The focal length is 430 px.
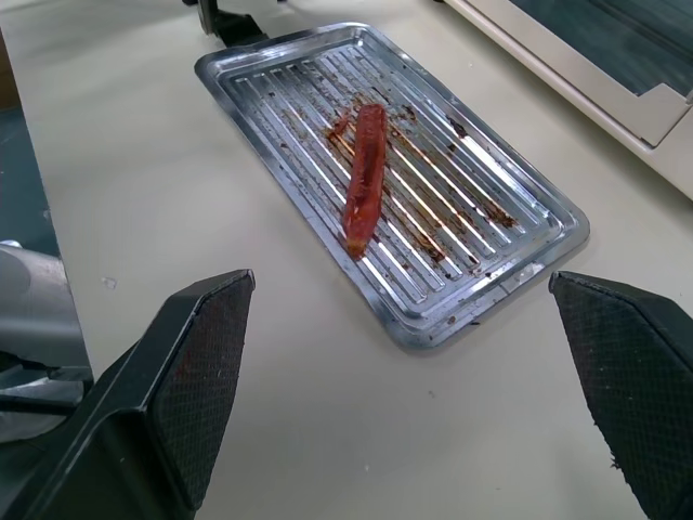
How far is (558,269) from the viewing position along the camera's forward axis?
0.230 m

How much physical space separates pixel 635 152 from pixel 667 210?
0.042 metres

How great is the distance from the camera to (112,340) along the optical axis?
0.620 feet

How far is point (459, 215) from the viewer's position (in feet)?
0.808

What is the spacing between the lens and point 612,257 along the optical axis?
0.772 feet

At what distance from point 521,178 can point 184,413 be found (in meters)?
0.252

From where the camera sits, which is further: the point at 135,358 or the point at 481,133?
the point at 481,133

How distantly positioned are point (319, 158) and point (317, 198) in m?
0.034

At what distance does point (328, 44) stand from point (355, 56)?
25mm

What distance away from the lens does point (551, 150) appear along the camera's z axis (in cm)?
28.2

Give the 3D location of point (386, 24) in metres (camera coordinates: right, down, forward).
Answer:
(0.038, -0.199, 0.359)

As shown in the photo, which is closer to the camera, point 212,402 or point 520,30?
point 212,402

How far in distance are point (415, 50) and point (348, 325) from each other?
24.7 centimetres

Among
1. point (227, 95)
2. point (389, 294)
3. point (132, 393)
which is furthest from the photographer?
point (227, 95)

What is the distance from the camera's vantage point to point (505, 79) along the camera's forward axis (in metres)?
0.321

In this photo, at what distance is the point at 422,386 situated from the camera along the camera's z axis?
184 millimetres

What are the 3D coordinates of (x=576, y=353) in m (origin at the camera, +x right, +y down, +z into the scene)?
(0.050, 0.020, 0.091)

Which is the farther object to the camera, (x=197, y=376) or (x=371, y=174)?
(x=371, y=174)

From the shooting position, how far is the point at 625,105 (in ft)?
0.874

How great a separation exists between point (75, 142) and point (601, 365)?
0.292 m

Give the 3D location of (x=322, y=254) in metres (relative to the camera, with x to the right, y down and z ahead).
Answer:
(-0.010, -0.003, 0.221)

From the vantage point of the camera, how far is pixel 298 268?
0.215m

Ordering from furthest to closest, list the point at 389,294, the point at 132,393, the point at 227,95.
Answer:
the point at 227,95
the point at 389,294
the point at 132,393
